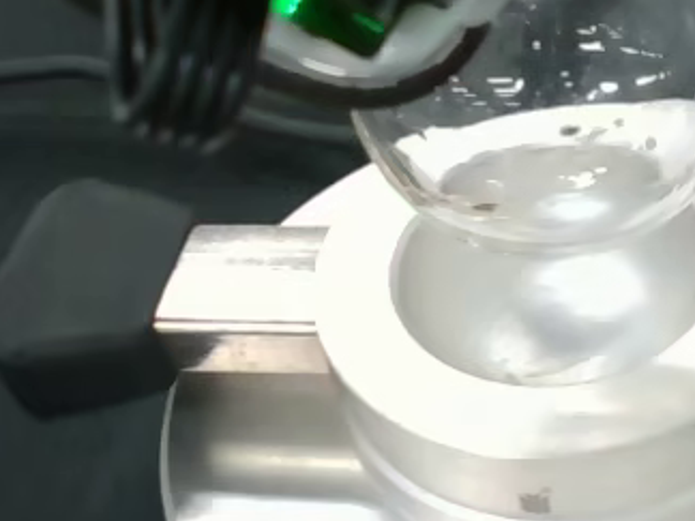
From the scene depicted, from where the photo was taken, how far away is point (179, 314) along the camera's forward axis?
0.222 m

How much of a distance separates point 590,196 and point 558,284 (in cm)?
4.6

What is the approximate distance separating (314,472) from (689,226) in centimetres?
7.5

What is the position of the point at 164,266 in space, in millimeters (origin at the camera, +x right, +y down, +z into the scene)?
(-31, 1, 230)

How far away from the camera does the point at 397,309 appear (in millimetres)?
210

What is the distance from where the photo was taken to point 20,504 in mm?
343

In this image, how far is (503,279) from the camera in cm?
21.6

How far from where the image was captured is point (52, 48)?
490 millimetres

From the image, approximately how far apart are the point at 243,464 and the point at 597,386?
67 mm

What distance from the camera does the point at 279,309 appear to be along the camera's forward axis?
21.8cm

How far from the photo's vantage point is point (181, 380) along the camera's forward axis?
24.1 centimetres

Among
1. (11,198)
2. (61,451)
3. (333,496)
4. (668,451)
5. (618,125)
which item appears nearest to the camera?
(618,125)

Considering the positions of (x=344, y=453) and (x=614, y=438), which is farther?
(x=344, y=453)

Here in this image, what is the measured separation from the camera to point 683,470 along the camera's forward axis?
189 millimetres

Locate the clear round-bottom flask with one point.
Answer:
[590,76]

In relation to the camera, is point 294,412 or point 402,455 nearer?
point 402,455

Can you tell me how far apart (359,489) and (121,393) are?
45 mm

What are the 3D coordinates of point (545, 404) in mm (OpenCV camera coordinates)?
(29, 21, 190)
